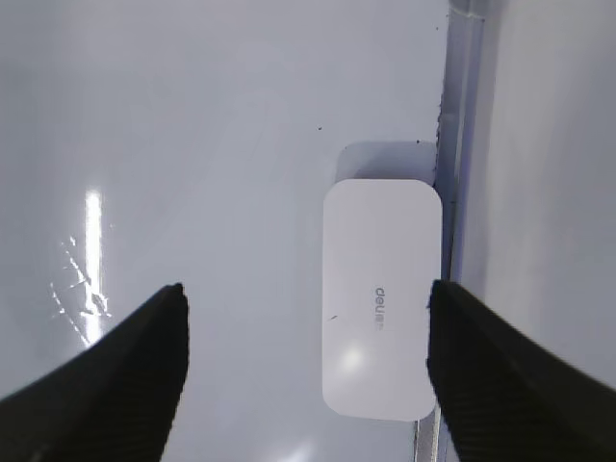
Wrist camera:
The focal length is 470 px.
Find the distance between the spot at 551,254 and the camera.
approximately 26.8 centimetres
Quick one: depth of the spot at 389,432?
approximately 28.8 centimetres
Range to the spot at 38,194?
approximately 30.4 centimetres
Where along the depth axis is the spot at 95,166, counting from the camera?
approximately 29.6 centimetres
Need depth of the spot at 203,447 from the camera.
approximately 30.9 centimetres
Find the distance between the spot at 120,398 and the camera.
approximately 8.1 centimetres
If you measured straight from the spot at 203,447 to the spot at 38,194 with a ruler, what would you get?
approximately 19.4 centimetres
